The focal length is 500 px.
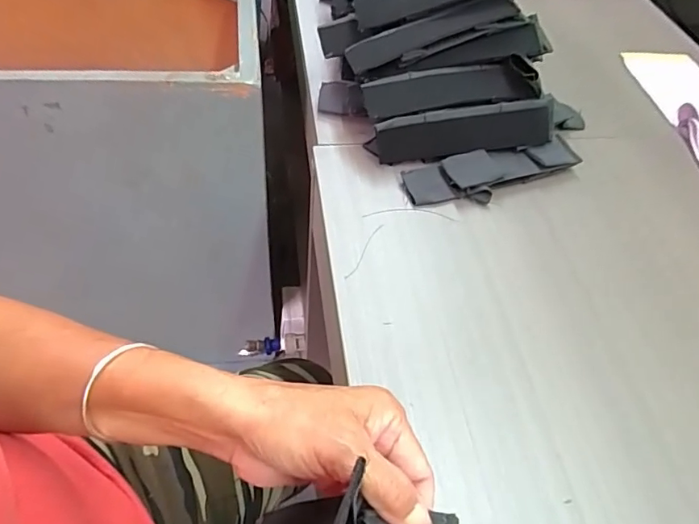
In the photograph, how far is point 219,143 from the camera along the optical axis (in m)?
0.657

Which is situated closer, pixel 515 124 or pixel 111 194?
pixel 515 124

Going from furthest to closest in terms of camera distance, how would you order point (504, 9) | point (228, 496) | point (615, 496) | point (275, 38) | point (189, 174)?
point (275, 38)
point (189, 174)
point (504, 9)
point (228, 496)
point (615, 496)

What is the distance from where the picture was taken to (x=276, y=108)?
161.5 centimetres

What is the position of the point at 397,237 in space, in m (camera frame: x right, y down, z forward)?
(0.046, -0.023, 0.475)

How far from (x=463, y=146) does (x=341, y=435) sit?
1.260 ft

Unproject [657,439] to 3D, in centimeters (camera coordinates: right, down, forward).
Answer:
(23.2, 13.4, 38.3)

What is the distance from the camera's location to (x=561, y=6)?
32.06 inches

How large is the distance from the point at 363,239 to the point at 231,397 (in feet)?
0.817

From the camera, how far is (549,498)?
34.3cm

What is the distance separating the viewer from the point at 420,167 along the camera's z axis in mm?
533

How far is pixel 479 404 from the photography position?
0.384 metres

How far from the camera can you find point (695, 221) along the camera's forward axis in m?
0.517

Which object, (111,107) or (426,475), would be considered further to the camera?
(111,107)

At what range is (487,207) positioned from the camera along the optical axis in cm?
50.8

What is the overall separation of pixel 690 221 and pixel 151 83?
2.026 feet

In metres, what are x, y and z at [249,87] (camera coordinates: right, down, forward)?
(-0.125, -0.217, 0.619)

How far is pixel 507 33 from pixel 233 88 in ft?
1.063

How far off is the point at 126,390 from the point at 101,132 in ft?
1.598

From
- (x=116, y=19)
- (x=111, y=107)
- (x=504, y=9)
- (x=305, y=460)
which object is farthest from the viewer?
(x=116, y=19)

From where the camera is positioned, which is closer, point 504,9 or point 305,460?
point 305,460

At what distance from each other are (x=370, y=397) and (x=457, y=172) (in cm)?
31.6

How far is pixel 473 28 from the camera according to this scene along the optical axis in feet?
1.717
